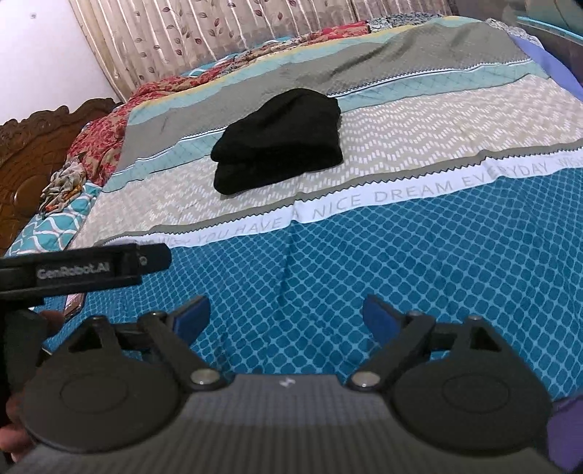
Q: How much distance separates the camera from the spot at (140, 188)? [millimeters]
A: 663 millimeters, roughly.
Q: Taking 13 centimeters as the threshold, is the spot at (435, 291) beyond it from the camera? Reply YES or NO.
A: YES.
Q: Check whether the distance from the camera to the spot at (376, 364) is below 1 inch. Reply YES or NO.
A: NO.
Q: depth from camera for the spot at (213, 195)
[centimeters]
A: The spot at (213, 195) sits about 46.5 centimeters away.
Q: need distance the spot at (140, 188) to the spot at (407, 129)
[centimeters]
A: They're about 65.6 centimeters apart.
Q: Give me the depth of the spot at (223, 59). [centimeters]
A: That's 113.8 centimeters.
